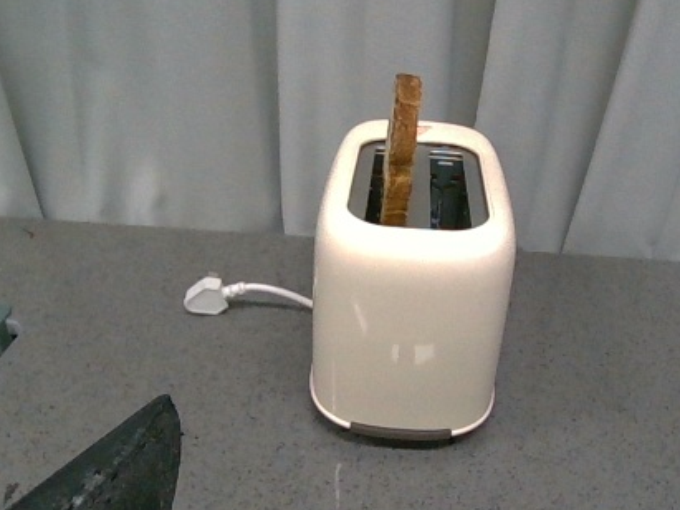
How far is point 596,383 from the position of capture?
527 millimetres

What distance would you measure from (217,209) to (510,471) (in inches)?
17.38

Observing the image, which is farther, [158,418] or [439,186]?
[439,186]

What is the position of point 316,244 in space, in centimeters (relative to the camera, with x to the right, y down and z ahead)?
(-1.4, -0.6, 42.7)

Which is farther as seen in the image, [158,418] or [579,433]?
[579,433]

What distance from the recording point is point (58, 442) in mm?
471

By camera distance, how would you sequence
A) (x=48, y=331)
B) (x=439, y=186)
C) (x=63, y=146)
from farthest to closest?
(x=63, y=146) > (x=48, y=331) > (x=439, y=186)

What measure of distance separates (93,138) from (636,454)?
1.999 ft

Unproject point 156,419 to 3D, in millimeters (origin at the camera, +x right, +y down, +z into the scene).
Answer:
(-25, 23, 91)

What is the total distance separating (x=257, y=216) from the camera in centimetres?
74.6

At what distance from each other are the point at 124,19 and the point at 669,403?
598 millimetres

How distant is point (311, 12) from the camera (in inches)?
24.63

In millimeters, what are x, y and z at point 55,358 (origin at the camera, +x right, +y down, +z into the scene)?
(-233, 86, 555)

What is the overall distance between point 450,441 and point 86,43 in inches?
20.26

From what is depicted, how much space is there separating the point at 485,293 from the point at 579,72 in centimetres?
33.2

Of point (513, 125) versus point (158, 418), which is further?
point (513, 125)

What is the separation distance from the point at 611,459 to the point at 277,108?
1.496ft

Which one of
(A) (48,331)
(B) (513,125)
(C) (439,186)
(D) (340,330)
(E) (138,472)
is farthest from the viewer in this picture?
(B) (513,125)

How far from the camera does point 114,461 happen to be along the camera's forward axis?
0.082 meters

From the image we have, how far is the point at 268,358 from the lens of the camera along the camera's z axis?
554 millimetres

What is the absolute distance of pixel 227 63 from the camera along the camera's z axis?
26.11 inches

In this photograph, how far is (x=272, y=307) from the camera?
2.023ft

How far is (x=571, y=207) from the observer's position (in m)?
0.693
